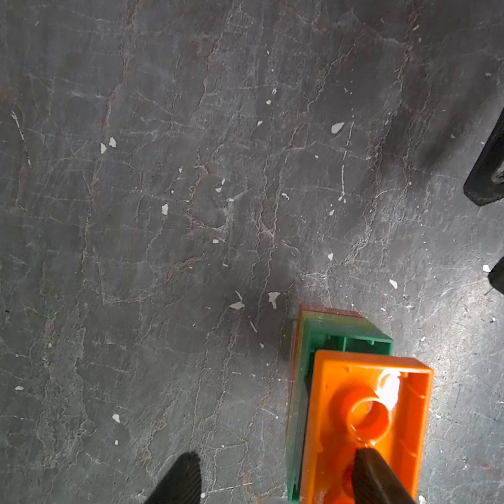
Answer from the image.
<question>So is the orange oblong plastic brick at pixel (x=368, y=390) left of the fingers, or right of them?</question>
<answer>Right.</answer>
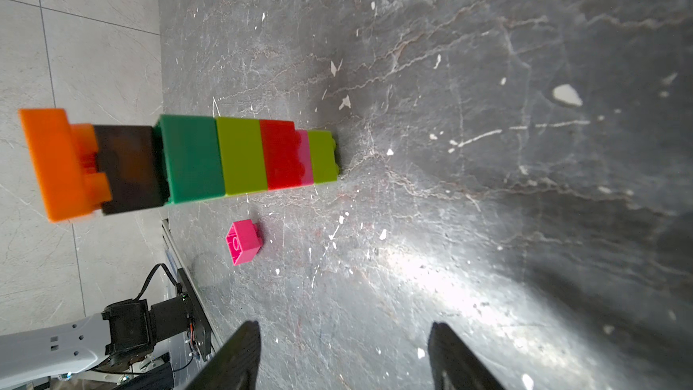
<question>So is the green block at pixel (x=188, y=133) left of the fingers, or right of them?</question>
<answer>Left.</answer>
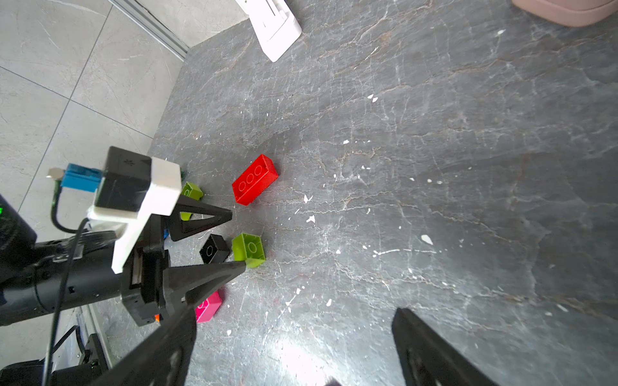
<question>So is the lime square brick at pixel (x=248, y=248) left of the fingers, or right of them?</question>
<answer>Left.</answer>
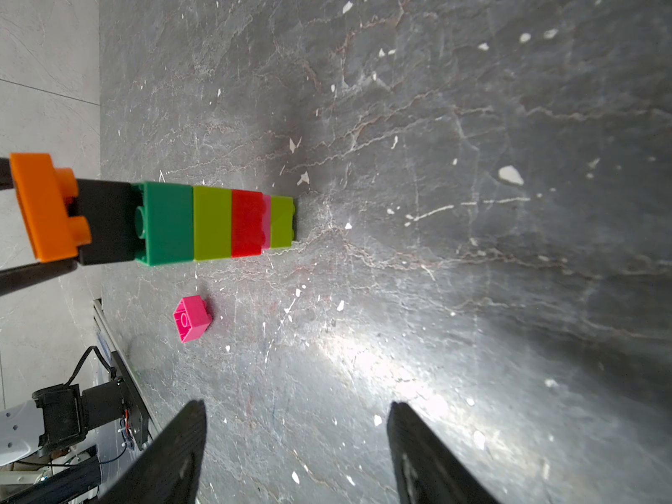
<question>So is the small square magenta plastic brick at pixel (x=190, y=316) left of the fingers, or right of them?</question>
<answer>Left.</answer>
